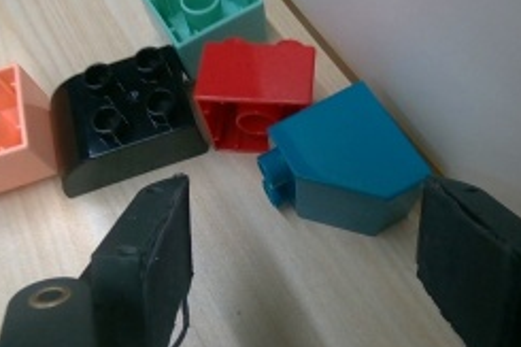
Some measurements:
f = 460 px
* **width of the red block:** 3.1 centimeters
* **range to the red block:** 12.2 centimeters
